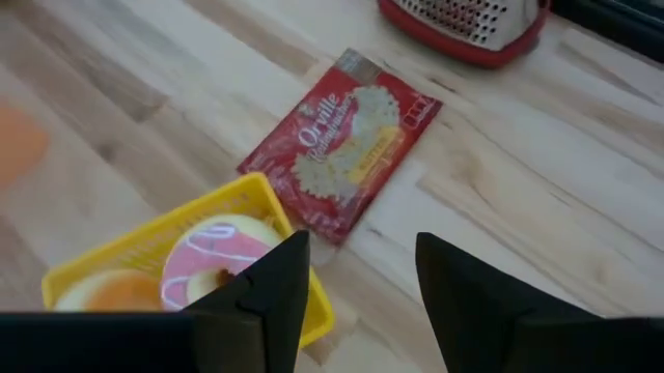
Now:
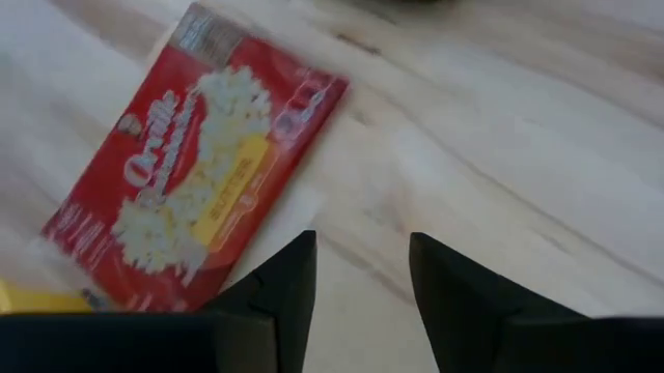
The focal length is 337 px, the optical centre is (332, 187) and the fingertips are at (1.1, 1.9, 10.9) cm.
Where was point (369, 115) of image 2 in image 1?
[451, 124]
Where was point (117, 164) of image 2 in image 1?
[294, 131]
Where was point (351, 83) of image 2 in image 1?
[444, 104]
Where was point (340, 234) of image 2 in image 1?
[437, 188]
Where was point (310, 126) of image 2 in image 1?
[422, 124]
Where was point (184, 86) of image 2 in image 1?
[343, 92]
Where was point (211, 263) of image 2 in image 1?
[361, 194]
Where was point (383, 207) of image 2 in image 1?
[462, 174]
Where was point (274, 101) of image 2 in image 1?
[401, 107]
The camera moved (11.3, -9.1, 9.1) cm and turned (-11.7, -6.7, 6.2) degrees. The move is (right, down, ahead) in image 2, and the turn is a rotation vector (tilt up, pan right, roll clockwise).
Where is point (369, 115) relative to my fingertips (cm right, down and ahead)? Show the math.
Same point in image 1: (451, 124)
Lens distortion: small
Corrected for the turn = (451, 124) rotated by (11.7, 6.7, -6.2) degrees = (495, 27)
Disparity in x = 495 − 369 = 126 px
Pixels from centre = 495 − 332 = 163 px
Depth = (focal length × move right − pixels from centre × move ahead) / disparity = (337 × 11.3 − 163 × 9.1) / 126 = (3808.1 − 1483.3) / 126 = 2324.8 / 126 = 18.5 cm
Right of the camera = (x − centre x) × depth / focal length = (369 − 332) × 18.5 / 337 = 2.0 cm
Down from the camera = (y − centre y) × depth / focal length = (115 − 187) × 18.5 / 337 = -4.0 cm
From the fingertips = (right, down, depth) − fingertips = (2.0, -4.0, 18.5) − (1.1, 1.9, 10.9) = (0.9, -5.9, 7.6) cm
Is that point where the fingertips would close? no
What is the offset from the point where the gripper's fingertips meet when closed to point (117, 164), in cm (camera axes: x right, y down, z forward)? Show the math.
Same point in image 1: (294, 131)
Lens distortion: small
Corrected for the turn = (294, 131) rotated by (11.7, 6.7, -6.2) degrees = (323, 60)
Disparity in x = 323 − 117 = 206 px
Pixels from centre = 323 − 332 = -9 px
Depth = (focal length × move right − pixels from centre × move ahead) / disparity = (337 × 11.3 − (-9) × 9.1) / 206 = (3808.1 − (-81.9)) / 206 = 3890 / 206 = 18.9 cm
Right of the camera = (x − centre x) × depth / focal length = (117 − 332) × 18.9 / 337 = -12.1 cm
Down from the camera = (y − centre y) × depth / focal length = (164 − 187) × 18.9 / 337 = -1.3 cm
From the fingertips = (right, down, depth) − fingertips = (-12.1, -1.3, 18.9) − (1.1, 1.9, 10.9) = (-13.2, -3.2, 8.0) cm
Is that point where the fingertips would close? no
